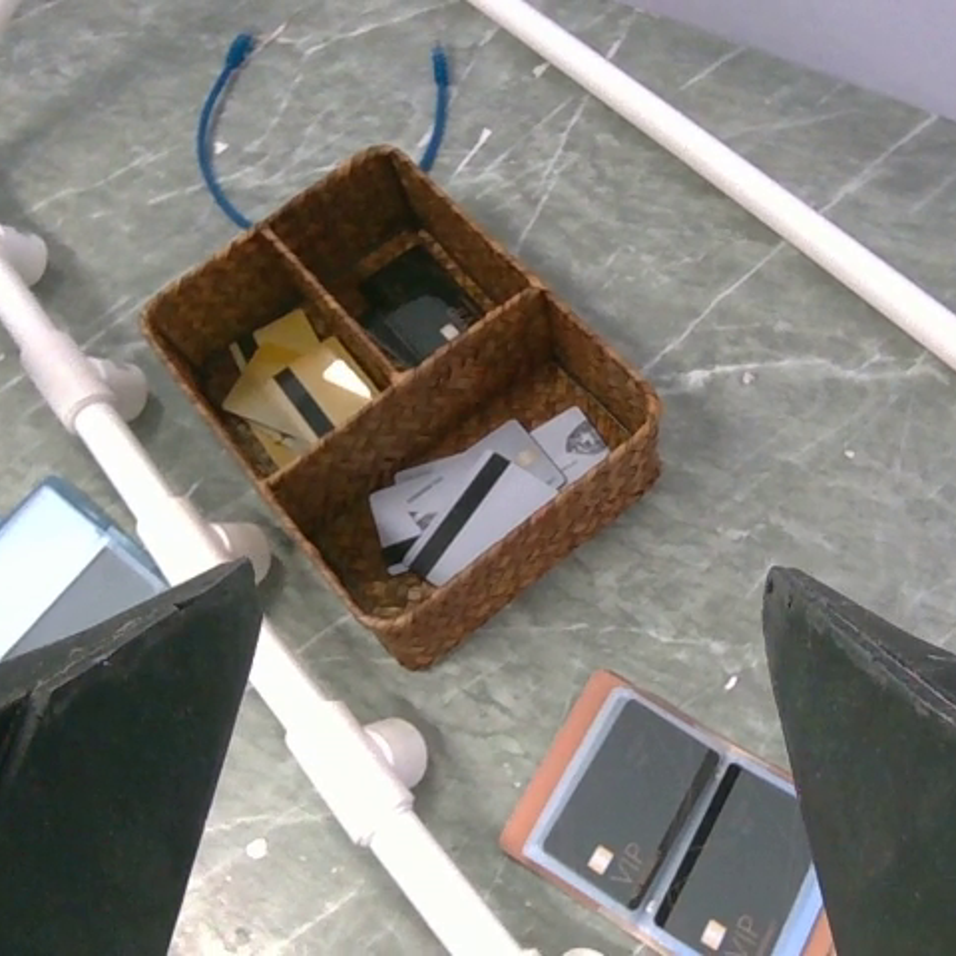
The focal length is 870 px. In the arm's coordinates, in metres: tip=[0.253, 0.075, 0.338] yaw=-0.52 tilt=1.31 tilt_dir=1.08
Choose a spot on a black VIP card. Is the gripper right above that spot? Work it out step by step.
Black VIP card: at (644, 781)
Going straight down, the gripper lands at: (598, 774)
Error right in the picture ≈ 0.023 m
Error up in the picture ≈ -0.003 m
Picture right, in the arm's axes = (cos(yaw), sin(yaw)) = (cos(-0.52), sin(-0.52)) = (0.868, -0.497)
Picture up, in the arm's axes = (-sin(yaw), cos(yaw)) = (0.497, 0.868)
Move = error right * picture right + error up * picture up = 0.023 * (0.868, -0.497) + (-0.003) * (0.497, 0.868) = (0.018, -0.014) m
Goal = tip + move = (0.253, 0.075) + (0.018, -0.014) = (0.271, 0.061) m
Distance to move = sqrt(0.018^2 + (-0.014)^2) = 0.023 m
Lined up (within 0.02 m)? 0.023 >= 0.02, so no
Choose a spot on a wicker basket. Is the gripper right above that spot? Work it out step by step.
Wicker basket: at (526, 367)
Going straight down, the gripper lands at: (598, 774)
Error right in the picture ≈ -0.038 m
Error up in the picture ≈ 0.240 m
Picture right, in the arm's axes = (cos(yaw), sin(yaw)) = (cos(-0.52), sin(-0.52)) = (0.868, -0.497)
Picture up, in the arm's axes = (-sin(yaw), cos(yaw)) = (0.497, 0.868)
Move = error right * picture right + error up * picture up = -0.038 * (0.868, -0.497) + 0.240 * (0.497, 0.868) = (0.086, 0.227) m
Goal = tip + move = (0.253, 0.075) + (0.086, 0.227) = (0.339, 0.302) m
Distance to move = sqrt(0.086^2 + 0.227^2) = 0.243 m
Lined up (within 0.02 m)? 0.243 >= 0.02, so no
